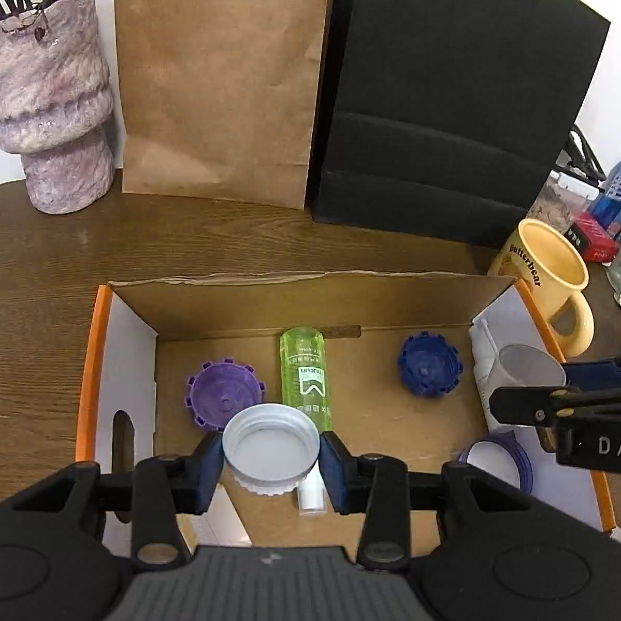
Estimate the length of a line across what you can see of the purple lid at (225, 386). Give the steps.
Real size ≈ 5.2 cm
Edge pixels: (191, 411), (253, 368)
Size in the image = √((253 - 191)² + (411 - 368)²) = 75 px
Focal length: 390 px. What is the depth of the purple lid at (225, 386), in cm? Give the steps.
Depth = focal length · real size / size in the image = 390 · 5.2 / 75 = 27.0 cm
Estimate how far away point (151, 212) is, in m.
0.382
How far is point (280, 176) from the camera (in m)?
0.374
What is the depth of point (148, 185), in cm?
39.0
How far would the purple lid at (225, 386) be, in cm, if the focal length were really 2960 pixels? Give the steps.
Depth = focal length · real size / size in the image = 2960 · 5.2 / 75 = 205.2 cm
